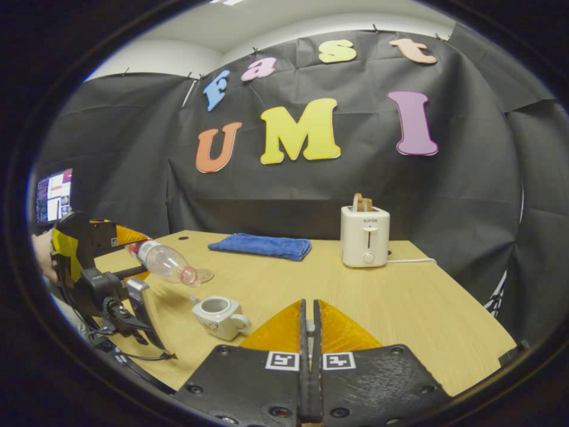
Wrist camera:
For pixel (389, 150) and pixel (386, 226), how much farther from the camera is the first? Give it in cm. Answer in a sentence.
How much farther pixel (389, 150) is than pixel (386, 226) from the camera: 17.2 cm.
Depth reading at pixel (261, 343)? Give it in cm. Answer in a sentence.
The distance from the camera to pixel (261, 343) is 7.7 cm.
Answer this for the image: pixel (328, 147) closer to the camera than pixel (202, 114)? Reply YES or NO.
YES.
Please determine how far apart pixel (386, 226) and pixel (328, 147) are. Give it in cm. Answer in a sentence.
A string stretched from pixel (386, 226) to pixel (328, 147) would measure 46.2 cm.
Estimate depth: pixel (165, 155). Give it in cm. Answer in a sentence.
The distance from the camera to pixel (165, 155) is 125.3 cm.
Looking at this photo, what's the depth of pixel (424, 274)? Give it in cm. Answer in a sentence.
In this image, the depth of pixel (424, 274) is roughly 39.1 cm.
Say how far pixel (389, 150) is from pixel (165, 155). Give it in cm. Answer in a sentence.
Going straight from pixel (389, 150) to pixel (165, 155) covers 148.5 cm.
